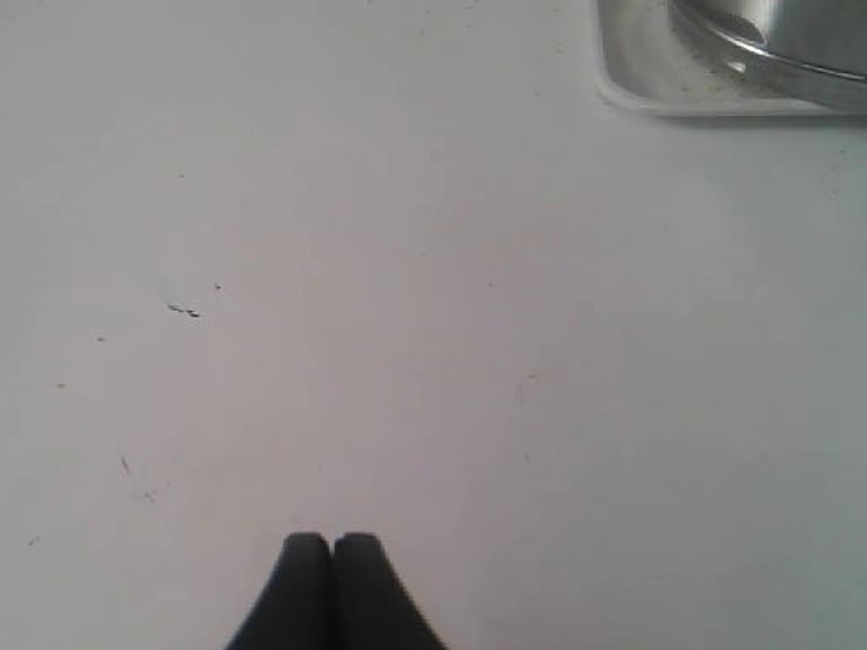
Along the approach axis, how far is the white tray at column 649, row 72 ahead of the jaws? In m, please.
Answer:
0.310 meters.
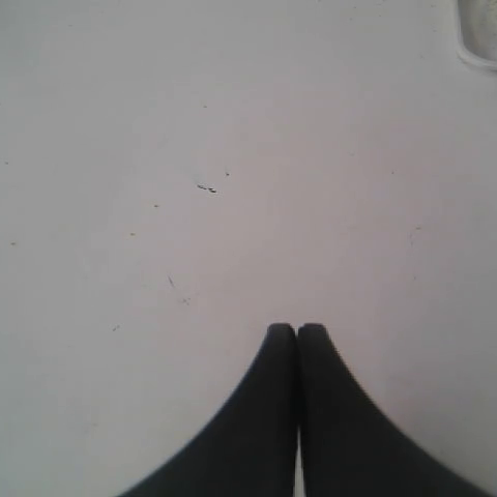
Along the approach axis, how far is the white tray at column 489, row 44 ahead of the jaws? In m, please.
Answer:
0.310 meters.
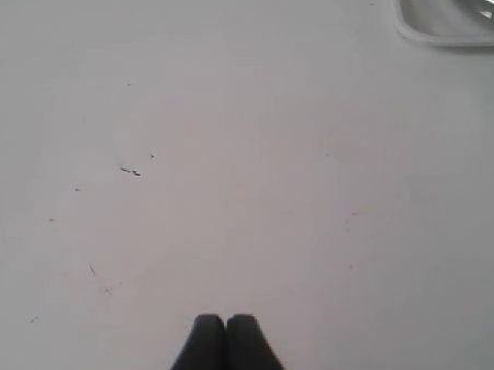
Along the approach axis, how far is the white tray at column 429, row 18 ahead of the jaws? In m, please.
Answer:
0.309 meters.
